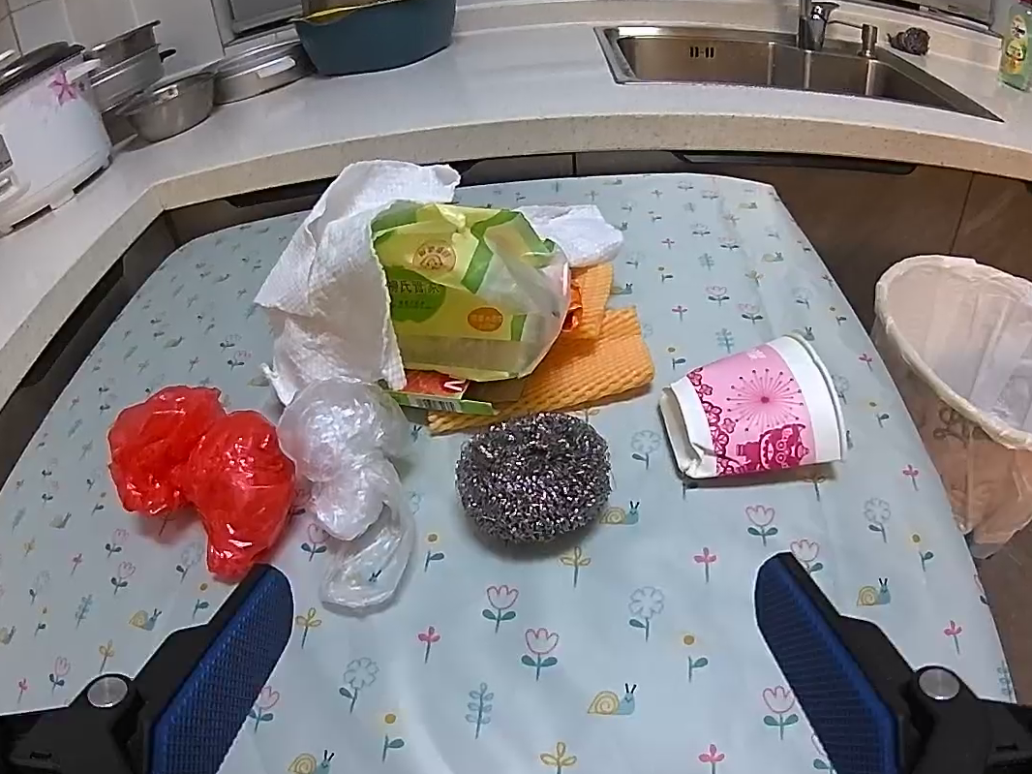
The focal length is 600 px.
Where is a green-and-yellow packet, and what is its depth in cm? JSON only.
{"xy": [464, 291], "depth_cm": 29.7}
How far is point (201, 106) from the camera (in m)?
0.775
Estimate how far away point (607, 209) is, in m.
0.534
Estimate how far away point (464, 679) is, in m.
0.243
